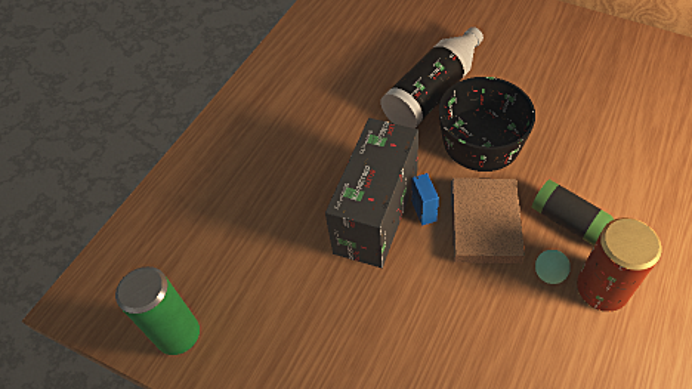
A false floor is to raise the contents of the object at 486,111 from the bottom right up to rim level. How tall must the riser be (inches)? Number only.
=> 2.3
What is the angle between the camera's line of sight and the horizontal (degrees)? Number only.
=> 56
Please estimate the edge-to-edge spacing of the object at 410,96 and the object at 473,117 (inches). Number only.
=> 0.7
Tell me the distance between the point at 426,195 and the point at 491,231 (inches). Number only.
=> 3.9
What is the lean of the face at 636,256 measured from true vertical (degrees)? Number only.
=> 89
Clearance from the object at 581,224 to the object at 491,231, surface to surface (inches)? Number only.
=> 0.7
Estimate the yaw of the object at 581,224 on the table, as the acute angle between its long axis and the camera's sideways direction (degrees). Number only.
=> 42
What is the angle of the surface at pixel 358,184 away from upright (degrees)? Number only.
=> 90
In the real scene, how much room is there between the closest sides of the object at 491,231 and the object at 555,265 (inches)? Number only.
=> 0.6
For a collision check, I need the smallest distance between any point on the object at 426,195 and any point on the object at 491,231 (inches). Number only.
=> 0.9
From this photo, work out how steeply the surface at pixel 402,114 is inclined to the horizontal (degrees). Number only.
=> 90
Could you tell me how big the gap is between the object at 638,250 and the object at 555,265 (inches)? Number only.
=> 0.5
